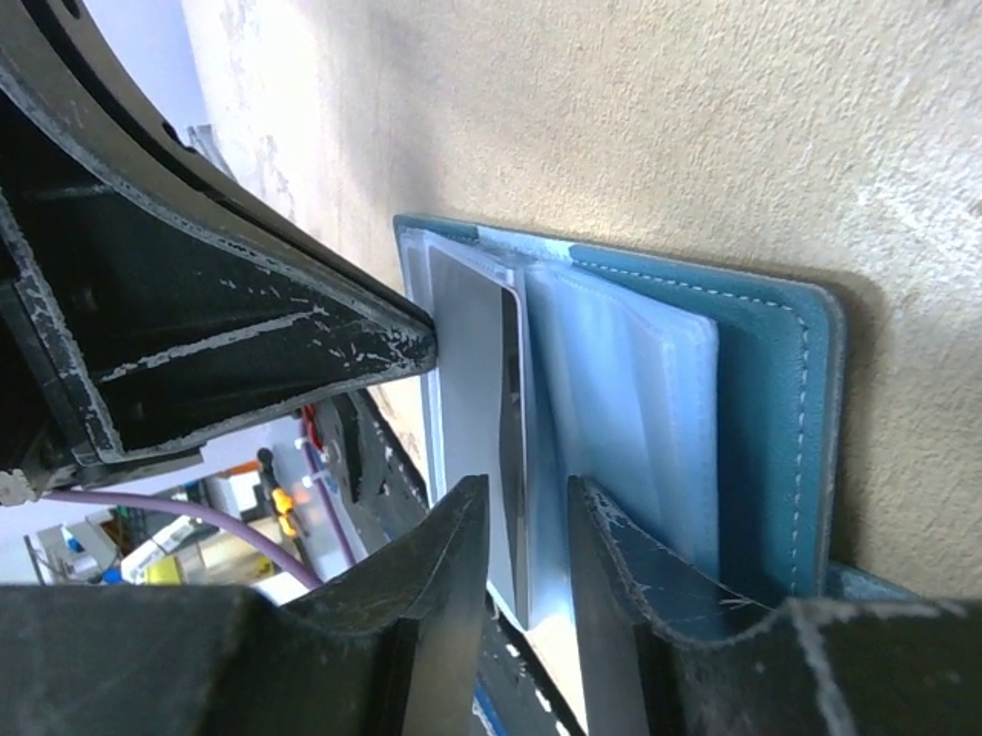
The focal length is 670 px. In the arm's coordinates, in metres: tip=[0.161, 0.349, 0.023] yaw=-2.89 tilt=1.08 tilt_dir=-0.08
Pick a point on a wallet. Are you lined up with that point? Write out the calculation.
Wallet: pixel (637, 371)
Going straight down, the gripper lands at: (531, 493)
Error right in the picture ≈ 0.026 m
Error up in the picture ≈ 0.042 m
Picture right, in the arm's axes = (cos(yaw), sin(yaw)) = (cos(-2.89), sin(-2.89)) = (-0.969, -0.249)
Picture up, in the arm's axes = (-sin(yaw), cos(yaw)) = (0.249, -0.969)
Move = error right × picture right + error up × picture up = 0.026 × (-0.969, -0.249) + 0.042 × (0.249, -0.969) = (-0.015, -0.047) m
Goal = tip + move = (0.161, 0.349) + (-0.015, -0.047) = (0.146, 0.302) m
Distance to move = √((-0.015)² + (-0.047)²) = 0.049 m
Lined up (within 0.02 m)? 0.049 ≥ 0.02, so no
